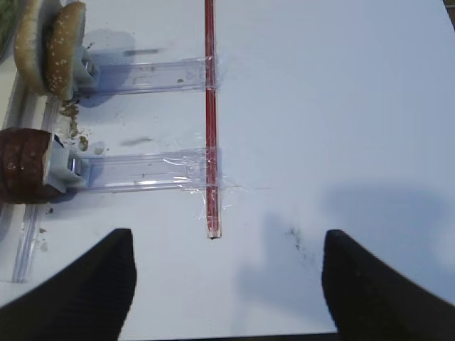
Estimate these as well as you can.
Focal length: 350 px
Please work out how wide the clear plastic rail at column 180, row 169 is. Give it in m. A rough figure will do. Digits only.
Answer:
0.03
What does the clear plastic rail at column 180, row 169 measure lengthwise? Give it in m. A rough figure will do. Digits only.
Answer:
0.11
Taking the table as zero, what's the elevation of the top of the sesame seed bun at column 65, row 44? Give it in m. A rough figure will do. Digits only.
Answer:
0.08
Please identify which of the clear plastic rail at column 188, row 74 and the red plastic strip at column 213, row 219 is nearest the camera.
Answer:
red plastic strip
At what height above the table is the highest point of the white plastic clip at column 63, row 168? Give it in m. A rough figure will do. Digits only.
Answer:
0.05
